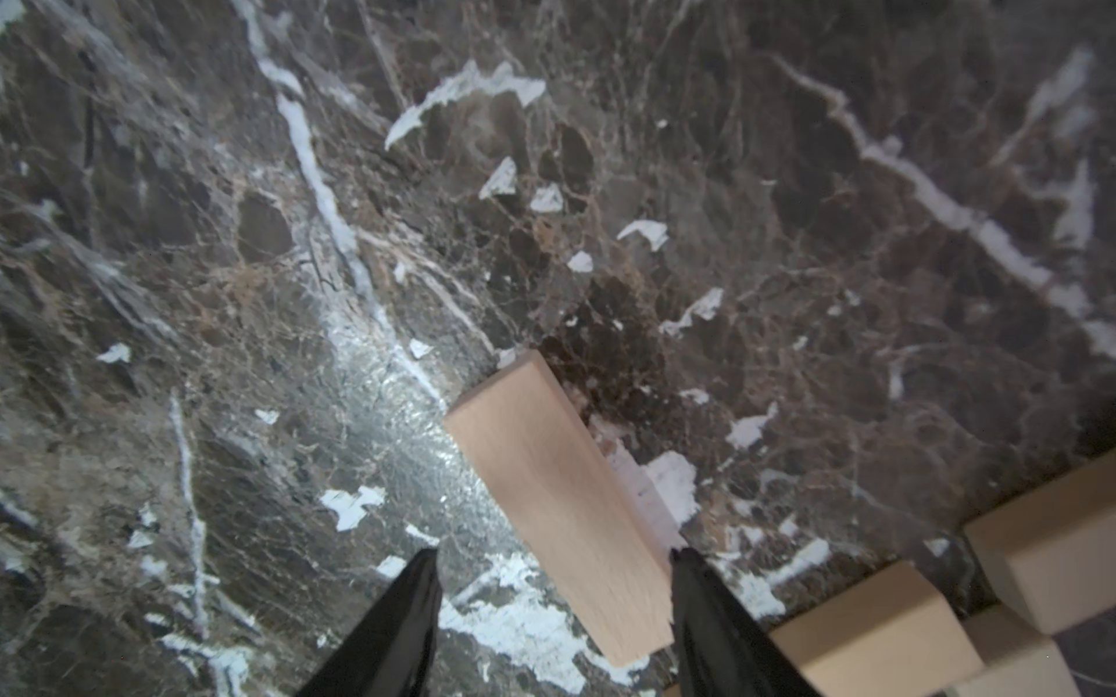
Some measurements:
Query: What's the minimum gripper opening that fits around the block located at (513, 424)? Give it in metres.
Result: About 0.03 m, judging by the image.
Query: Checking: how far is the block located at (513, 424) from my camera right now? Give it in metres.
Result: Looks like 0.10 m.
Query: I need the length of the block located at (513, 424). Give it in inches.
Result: I'd put the block located at (513, 424) at 4 in.
